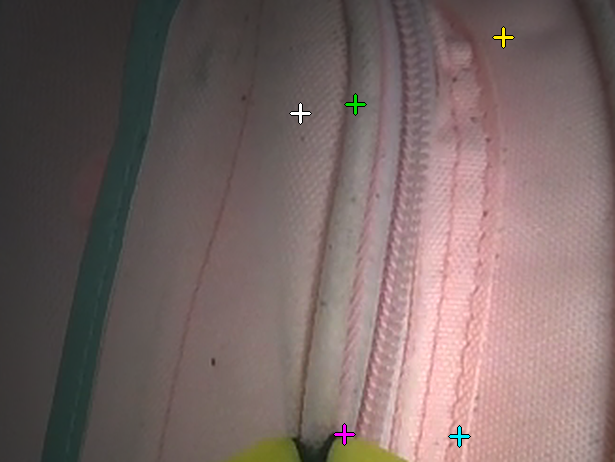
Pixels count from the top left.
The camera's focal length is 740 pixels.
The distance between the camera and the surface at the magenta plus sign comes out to 94 mm.
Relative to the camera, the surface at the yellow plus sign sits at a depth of 123 mm.
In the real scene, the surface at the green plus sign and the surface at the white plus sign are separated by 8 mm, point to point.
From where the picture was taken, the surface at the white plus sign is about 106 mm away.
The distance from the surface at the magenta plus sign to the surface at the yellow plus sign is 70 mm.
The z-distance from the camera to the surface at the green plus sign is 103 mm.
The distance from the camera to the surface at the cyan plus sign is 109 mm.
